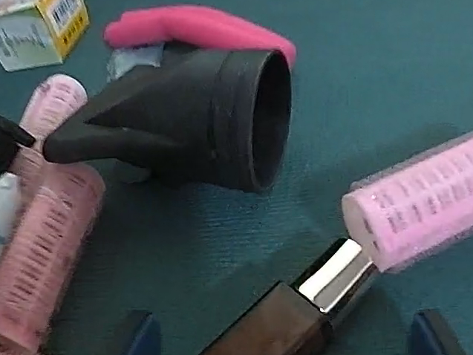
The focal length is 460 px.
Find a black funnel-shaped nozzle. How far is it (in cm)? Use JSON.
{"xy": [207, 114], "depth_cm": 13.5}
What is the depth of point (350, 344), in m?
0.130
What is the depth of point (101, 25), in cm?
26.5
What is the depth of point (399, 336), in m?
0.130
